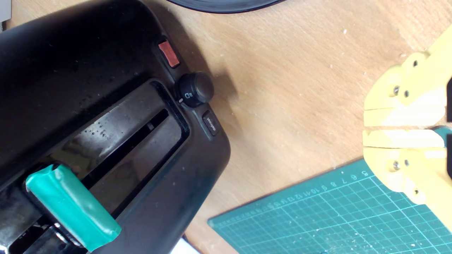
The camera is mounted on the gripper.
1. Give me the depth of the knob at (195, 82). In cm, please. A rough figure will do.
About 26 centimeters from the camera.
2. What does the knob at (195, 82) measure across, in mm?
37 millimeters, roughly.
